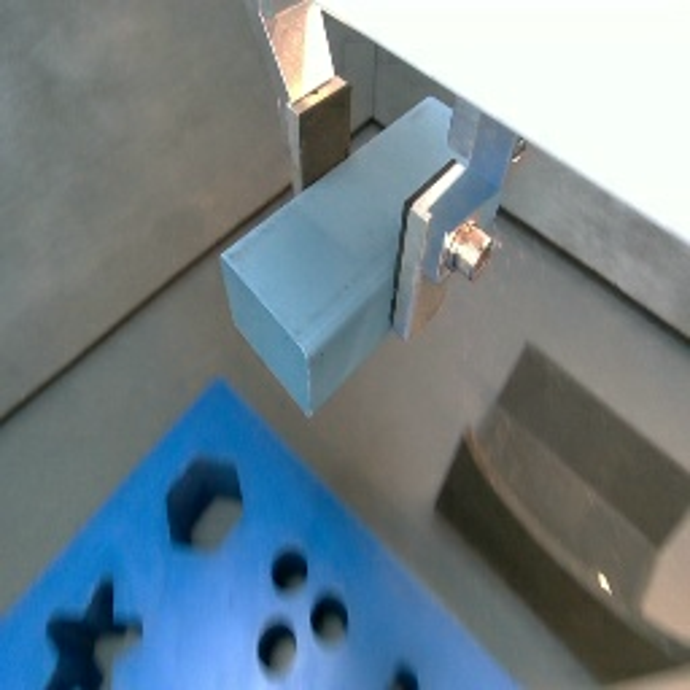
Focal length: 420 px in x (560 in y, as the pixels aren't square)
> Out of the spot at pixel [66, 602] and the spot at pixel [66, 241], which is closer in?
spot at pixel [66, 602]
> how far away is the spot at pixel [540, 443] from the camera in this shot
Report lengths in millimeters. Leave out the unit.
294
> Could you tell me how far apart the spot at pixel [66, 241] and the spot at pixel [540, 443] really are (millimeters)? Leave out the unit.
363
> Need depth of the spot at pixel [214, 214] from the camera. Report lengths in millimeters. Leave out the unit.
377
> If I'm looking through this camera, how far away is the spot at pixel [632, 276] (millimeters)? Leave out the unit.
354
